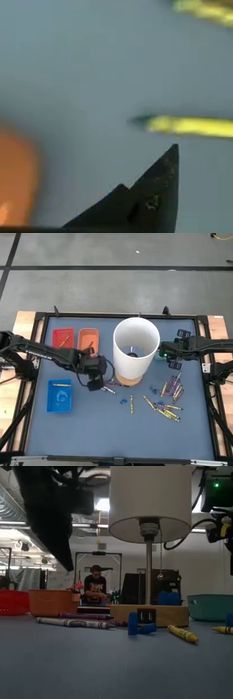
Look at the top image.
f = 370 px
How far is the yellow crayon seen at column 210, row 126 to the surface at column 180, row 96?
~2.4 cm
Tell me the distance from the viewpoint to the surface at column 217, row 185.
~19.4 cm
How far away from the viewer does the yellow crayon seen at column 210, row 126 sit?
~19.0 cm
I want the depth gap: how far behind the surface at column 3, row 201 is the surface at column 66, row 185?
~3.7 cm
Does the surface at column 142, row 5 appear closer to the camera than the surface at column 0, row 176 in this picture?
No
